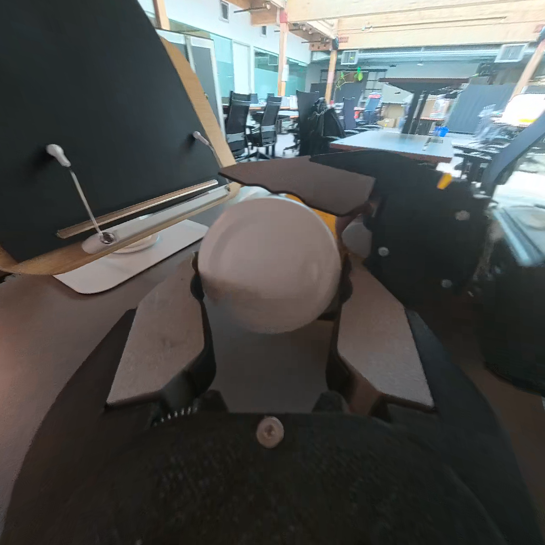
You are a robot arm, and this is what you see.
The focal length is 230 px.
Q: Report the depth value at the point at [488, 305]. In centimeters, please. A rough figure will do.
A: The point at [488, 305] sits about 8 centimeters away.
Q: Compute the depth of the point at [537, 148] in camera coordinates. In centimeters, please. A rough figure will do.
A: 428 centimeters.
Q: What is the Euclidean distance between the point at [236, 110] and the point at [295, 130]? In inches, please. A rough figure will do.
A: Around 89 inches.
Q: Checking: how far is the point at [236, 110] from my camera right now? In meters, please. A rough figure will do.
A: The camera is 2.47 meters from the point at [236, 110].
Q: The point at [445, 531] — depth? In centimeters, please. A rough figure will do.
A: I'd say 4 centimeters.
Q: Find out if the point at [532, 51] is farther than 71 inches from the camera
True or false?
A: true
